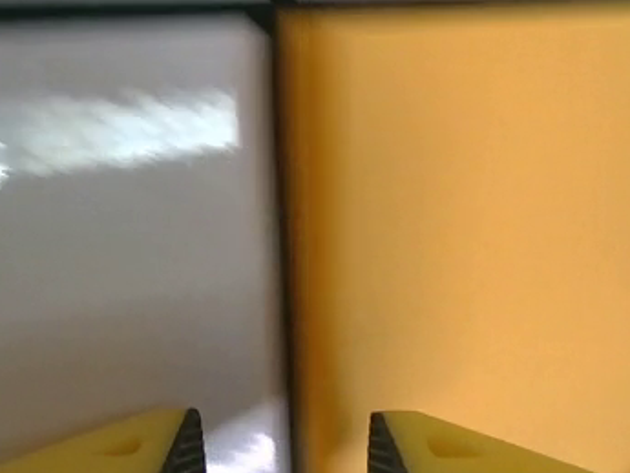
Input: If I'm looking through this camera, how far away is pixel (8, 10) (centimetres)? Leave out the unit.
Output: 7
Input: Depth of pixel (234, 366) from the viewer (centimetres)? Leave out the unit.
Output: 10
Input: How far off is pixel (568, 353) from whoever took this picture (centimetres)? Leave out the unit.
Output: 14
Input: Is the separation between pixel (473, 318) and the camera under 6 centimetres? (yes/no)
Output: No.
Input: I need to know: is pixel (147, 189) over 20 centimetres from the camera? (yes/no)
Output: No.
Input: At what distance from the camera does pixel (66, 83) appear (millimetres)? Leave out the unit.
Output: 79
